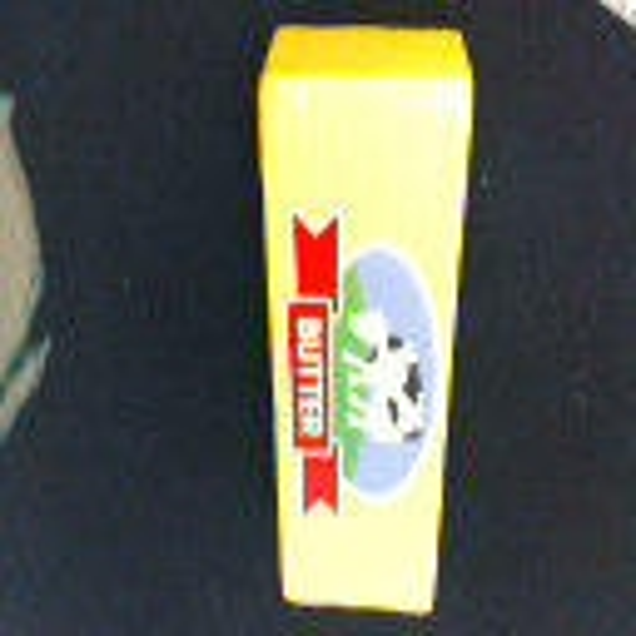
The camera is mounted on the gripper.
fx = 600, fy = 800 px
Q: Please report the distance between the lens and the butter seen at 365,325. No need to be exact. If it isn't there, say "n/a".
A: 0.10 m
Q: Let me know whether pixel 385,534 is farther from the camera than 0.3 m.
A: no
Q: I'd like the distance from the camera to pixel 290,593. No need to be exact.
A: 0.13 m
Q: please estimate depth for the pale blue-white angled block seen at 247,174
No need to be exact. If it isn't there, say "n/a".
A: n/a
